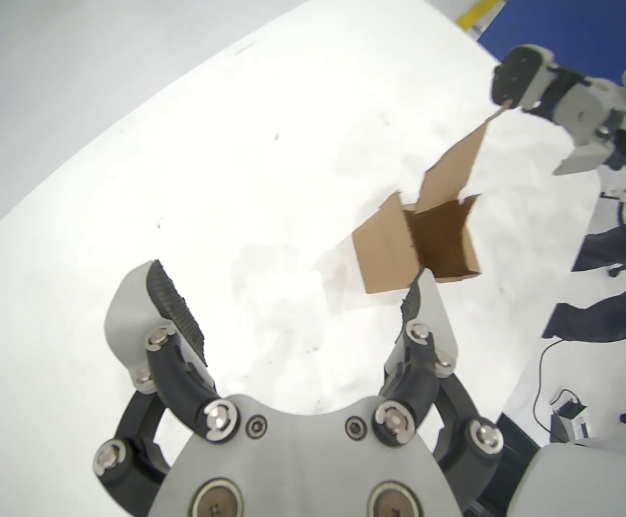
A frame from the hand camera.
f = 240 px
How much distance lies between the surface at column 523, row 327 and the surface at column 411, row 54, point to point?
My estimate is 44.9 centimeters.
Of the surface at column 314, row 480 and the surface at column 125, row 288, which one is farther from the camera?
Farther: the surface at column 125, row 288
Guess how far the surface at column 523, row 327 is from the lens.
30.7 centimeters from the camera.
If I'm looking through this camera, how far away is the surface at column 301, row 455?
Maybe 5.3 centimeters.
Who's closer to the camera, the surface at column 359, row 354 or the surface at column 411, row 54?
That would be the surface at column 359, row 354.
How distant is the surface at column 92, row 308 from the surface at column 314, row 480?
Close to 28.4 centimeters.
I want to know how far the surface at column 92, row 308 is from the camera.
22.9 centimeters.
